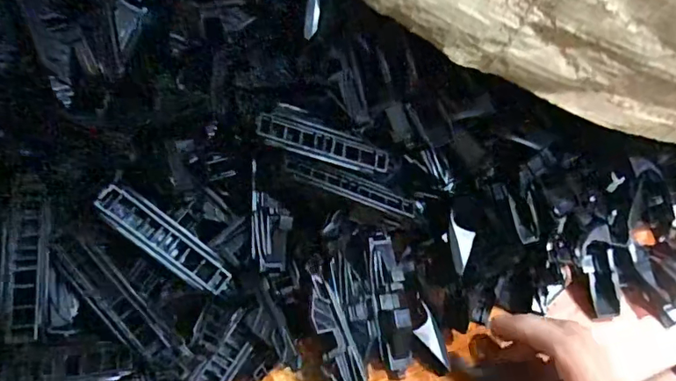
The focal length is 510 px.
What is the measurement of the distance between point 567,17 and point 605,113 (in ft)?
0.223

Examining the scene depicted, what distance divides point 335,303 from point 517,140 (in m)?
0.145

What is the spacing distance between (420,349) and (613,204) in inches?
6.08

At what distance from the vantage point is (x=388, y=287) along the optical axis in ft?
0.955

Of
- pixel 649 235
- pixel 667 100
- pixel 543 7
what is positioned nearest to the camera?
pixel 543 7

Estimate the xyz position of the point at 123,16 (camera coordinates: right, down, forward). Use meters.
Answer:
(-0.115, -0.094, 0.272)

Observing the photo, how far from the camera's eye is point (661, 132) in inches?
11.13

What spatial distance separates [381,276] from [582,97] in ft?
0.476

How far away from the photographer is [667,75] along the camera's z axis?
0.800 ft

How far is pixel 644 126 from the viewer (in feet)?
0.913

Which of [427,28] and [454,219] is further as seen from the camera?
[454,219]

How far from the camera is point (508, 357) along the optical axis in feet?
0.967

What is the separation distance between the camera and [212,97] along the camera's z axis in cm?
28.3

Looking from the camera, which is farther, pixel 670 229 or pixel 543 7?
pixel 670 229

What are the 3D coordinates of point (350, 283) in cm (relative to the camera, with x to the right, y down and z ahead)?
(0.7, 5.4, 29.1)

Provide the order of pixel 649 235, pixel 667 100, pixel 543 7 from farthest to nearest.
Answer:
pixel 649 235 > pixel 667 100 > pixel 543 7

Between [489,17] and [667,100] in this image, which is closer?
[489,17]

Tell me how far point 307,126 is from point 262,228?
5.9 cm

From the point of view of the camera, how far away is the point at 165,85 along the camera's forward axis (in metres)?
0.278

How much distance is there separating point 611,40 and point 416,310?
175 mm

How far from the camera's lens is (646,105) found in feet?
0.871

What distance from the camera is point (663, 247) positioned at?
1.091 feet

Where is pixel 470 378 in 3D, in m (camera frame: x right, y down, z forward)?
(0.077, 0.109, 0.294)
